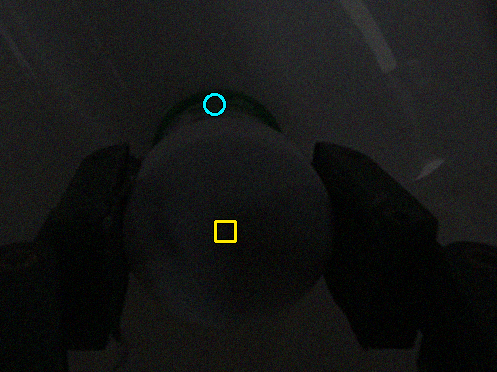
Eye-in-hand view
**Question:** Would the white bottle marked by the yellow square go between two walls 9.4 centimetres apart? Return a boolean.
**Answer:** True

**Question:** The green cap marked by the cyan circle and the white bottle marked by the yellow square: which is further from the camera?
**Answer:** green cap

